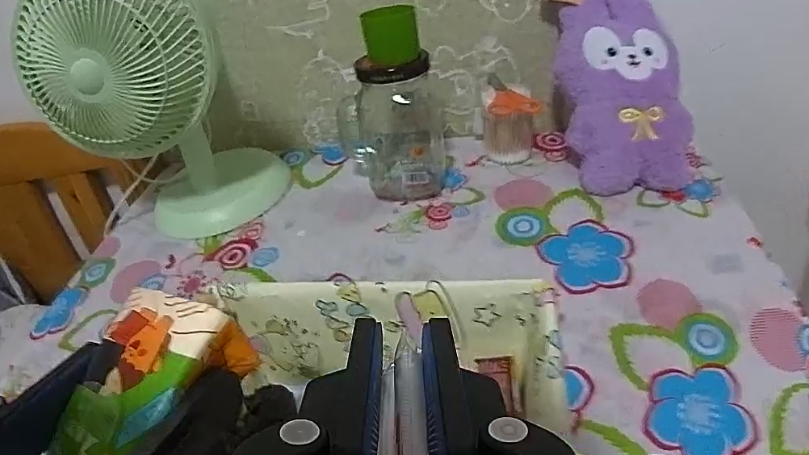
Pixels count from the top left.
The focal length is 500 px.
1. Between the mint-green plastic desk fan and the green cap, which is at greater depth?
Farther: the green cap
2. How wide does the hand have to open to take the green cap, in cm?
Roughly 4.7 centimetres.
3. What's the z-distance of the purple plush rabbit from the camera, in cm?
Somewhere near 42.7 centimetres.
